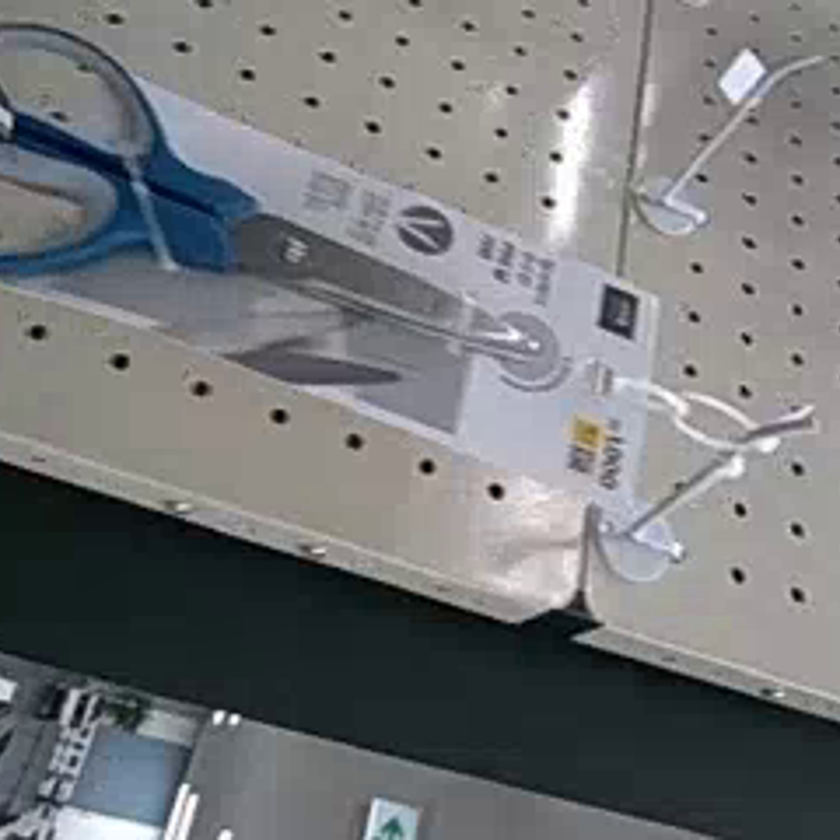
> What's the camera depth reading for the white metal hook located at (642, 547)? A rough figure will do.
30 cm
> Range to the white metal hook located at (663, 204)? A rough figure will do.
37 cm
